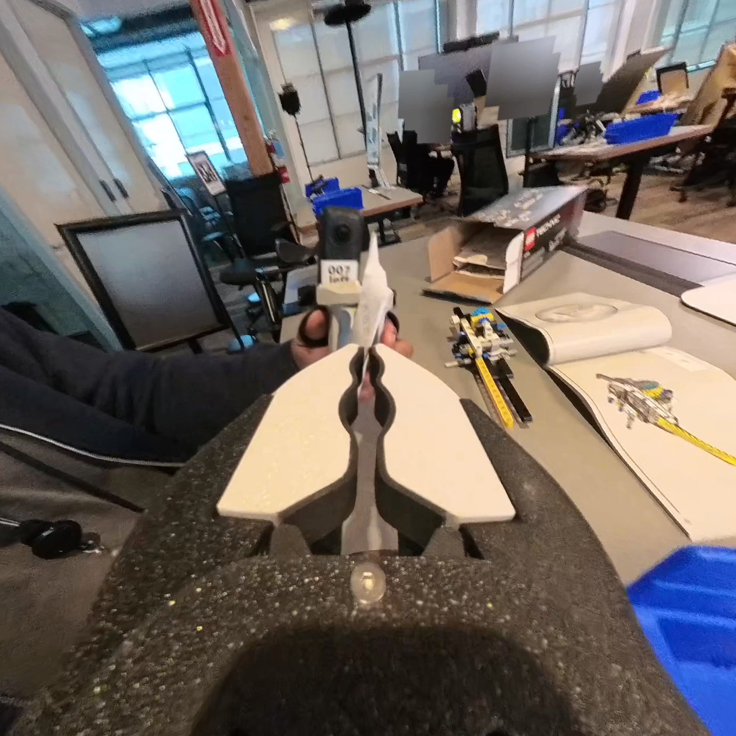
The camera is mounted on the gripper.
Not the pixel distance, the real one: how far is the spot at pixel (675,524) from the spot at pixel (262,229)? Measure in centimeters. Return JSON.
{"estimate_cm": 270.3}
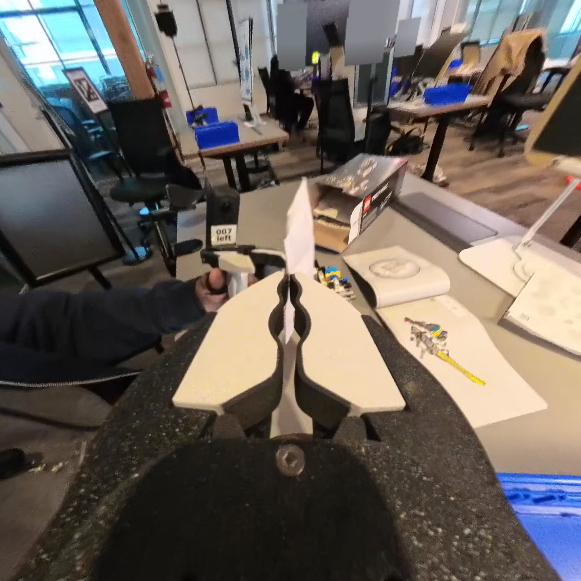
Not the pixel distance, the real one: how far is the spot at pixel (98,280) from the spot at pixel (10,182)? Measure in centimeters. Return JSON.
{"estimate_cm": 32.2}
